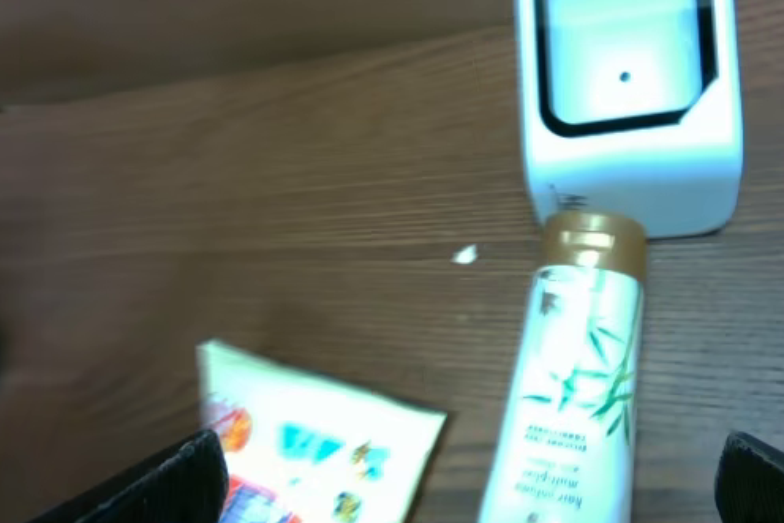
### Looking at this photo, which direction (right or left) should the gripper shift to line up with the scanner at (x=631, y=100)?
right

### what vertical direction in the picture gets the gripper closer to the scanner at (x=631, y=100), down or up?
up

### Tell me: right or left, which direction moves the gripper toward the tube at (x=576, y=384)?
right

